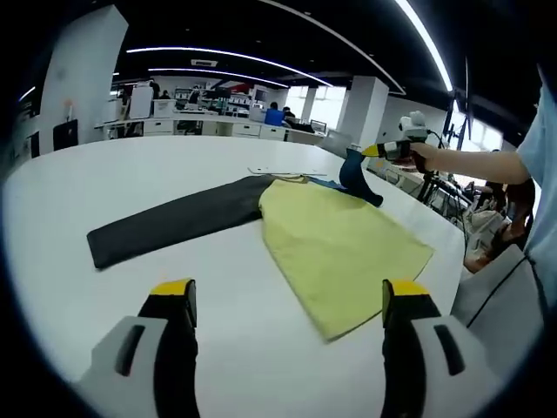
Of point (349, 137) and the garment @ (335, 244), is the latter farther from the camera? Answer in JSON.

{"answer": false}

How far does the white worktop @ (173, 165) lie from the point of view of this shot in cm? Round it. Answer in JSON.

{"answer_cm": 47}

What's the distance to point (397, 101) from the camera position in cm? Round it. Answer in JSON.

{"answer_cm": 397}

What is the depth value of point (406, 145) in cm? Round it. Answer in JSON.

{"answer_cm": 35}

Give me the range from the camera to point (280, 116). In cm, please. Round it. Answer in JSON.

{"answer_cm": 256}

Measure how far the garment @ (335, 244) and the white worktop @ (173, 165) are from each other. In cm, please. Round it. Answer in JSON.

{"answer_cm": 50}

